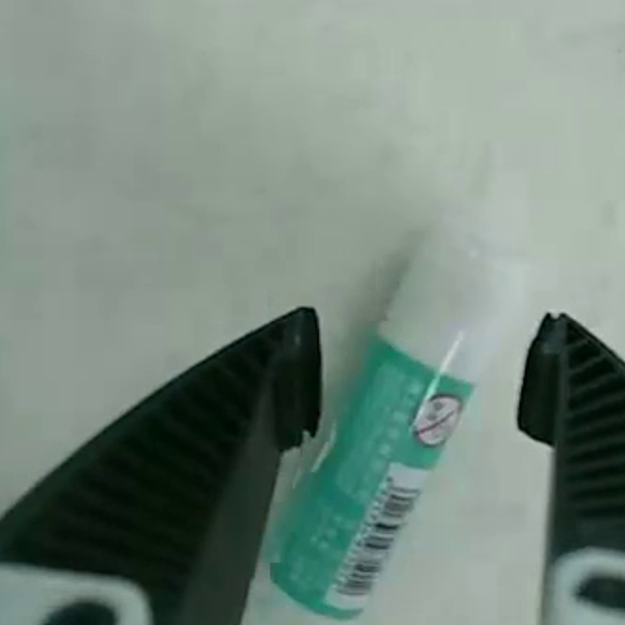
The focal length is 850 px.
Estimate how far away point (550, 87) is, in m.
0.164
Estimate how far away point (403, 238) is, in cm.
16.8
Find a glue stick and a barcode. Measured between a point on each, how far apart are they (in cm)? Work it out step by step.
Glue stick: at (456, 308), depth ≈ 15.6 cm
Barcode: at (403, 484), depth ≈ 15.9 cm
Offset across the image ≈ 3.4 cm
Depth offset = 15.9 − 15.6 = 0.3 cm
Total distance = √(offset across the image² + depth offset²) = √(3.4² + 0.3²) = 3.4 cm
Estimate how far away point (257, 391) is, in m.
0.116
